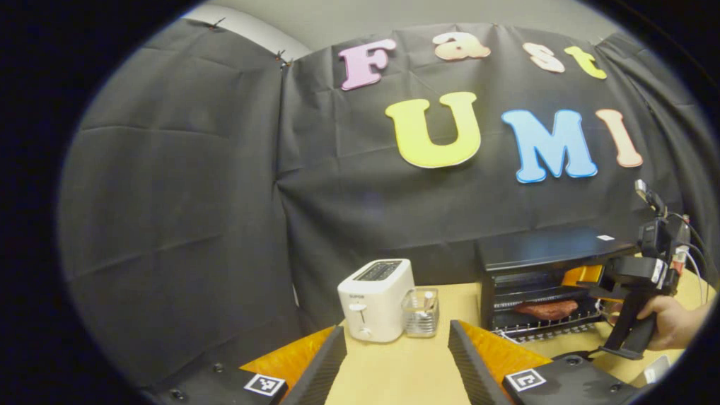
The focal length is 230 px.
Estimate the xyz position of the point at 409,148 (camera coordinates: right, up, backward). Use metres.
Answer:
(0.178, 0.231, -0.810)

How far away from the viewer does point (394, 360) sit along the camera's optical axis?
0.376 m

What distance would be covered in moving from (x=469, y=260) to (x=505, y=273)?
43.4cm

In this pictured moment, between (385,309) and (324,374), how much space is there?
411 millimetres

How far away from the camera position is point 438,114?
2.596 ft

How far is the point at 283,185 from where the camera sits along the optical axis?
0.936m

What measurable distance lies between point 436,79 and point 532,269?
0.900 m

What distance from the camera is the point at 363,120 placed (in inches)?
35.16

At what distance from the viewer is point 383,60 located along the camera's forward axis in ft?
2.988

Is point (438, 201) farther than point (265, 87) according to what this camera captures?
No

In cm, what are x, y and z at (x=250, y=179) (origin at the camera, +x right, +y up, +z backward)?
(-43.0, 11.1, -81.1)

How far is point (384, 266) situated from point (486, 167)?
1.740ft

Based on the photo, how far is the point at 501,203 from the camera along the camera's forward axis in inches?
27.02

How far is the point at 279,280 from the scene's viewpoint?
81.0 centimetres

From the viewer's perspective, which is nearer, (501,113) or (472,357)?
(472,357)

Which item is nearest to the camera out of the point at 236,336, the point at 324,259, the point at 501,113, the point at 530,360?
the point at 530,360

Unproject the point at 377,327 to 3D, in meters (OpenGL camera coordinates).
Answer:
(0.032, -0.332, -0.454)

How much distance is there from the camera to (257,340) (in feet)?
2.069

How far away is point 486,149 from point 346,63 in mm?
854

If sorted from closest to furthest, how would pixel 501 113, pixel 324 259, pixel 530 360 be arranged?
pixel 530 360
pixel 501 113
pixel 324 259

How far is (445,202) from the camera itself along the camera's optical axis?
0.758 m

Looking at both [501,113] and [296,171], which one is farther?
[296,171]

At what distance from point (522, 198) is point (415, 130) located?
1.614 ft
